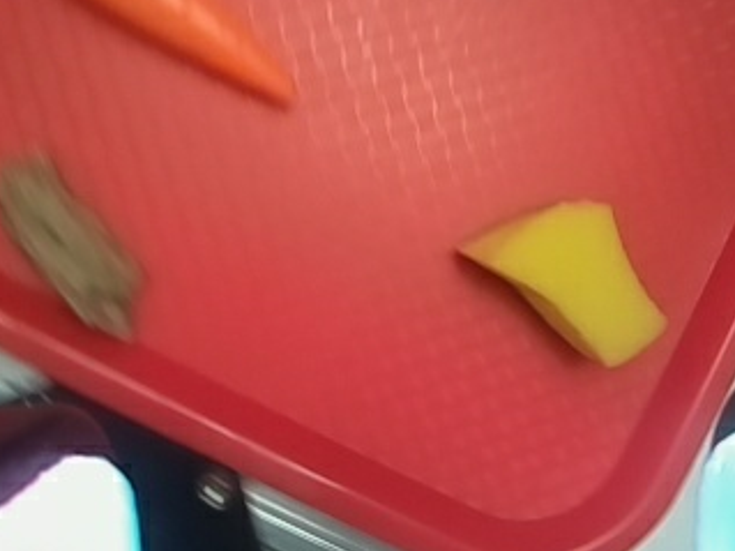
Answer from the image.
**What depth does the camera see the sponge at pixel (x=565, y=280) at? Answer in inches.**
9.7 in from the camera.

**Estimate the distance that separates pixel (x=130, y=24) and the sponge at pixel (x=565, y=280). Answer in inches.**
That's roughly 6.4 in.

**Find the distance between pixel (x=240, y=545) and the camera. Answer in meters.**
0.261 m from the camera.

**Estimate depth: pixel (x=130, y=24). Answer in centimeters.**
Roughly 24.0 cm from the viewpoint.

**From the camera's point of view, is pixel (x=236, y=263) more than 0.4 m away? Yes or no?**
no

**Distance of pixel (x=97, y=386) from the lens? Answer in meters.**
0.245 m, roughly.

